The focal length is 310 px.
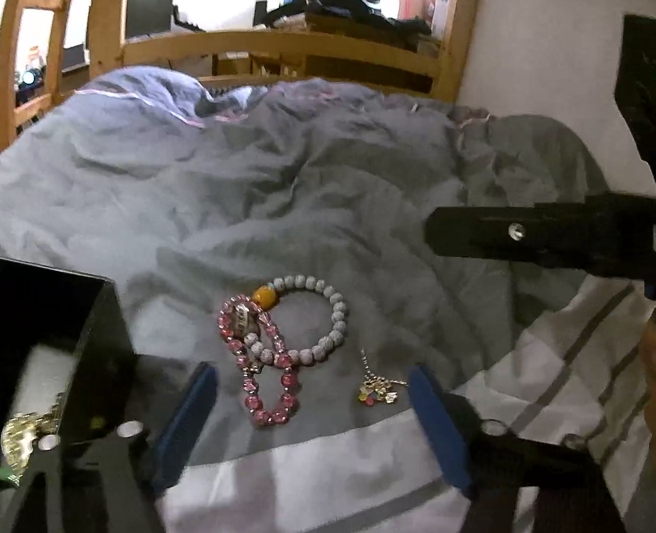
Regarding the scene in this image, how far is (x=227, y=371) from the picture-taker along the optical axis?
0.504 ft

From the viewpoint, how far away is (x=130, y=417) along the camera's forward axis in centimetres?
12.0

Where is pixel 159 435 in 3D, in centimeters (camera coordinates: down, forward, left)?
(4.6, 6.6, 4.6)

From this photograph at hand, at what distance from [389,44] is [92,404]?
113.9 cm

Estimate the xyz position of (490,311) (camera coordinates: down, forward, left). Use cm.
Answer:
(3.0, 19.9, -11.8)

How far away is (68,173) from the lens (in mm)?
227

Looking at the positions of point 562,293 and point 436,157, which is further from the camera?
point 436,157

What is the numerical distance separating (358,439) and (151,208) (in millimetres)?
244

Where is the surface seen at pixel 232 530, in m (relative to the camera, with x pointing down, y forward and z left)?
(0.111, 0.090, 0.039)

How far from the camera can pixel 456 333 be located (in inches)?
7.68

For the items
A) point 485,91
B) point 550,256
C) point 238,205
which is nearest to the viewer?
point 550,256

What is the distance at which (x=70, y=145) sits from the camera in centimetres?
24.0

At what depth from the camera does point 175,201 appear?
0.250 meters

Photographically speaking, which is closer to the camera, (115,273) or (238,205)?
(115,273)

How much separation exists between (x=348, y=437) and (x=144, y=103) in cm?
50.1

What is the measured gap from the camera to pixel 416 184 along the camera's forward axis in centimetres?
30.0

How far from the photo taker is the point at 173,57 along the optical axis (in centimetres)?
59.7

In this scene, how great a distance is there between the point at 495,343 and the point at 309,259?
0.143 m

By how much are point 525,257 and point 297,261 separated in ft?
0.502

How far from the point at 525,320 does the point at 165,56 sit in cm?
91.5

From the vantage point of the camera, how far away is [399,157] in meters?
0.313

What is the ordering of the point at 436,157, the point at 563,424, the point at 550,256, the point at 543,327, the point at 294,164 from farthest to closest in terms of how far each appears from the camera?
the point at 436,157, the point at 294,164, the point at 543,327, the point at 563,424, the point at 550,256

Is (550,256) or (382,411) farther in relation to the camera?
(382,411)
